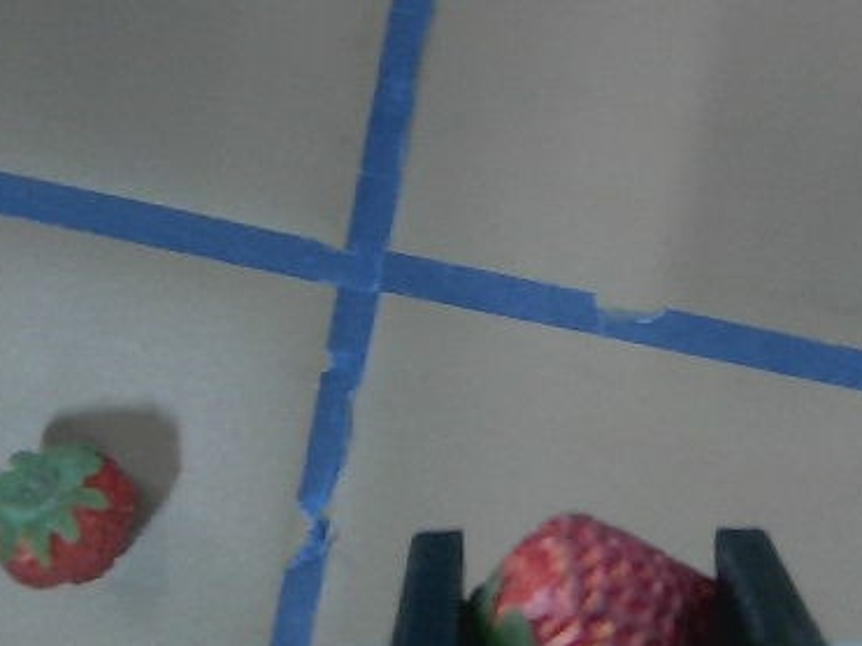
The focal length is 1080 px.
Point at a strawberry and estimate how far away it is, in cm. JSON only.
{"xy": [56, 517], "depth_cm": 23.0}
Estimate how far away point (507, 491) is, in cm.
25.7
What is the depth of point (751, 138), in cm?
24.1
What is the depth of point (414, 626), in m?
0.13
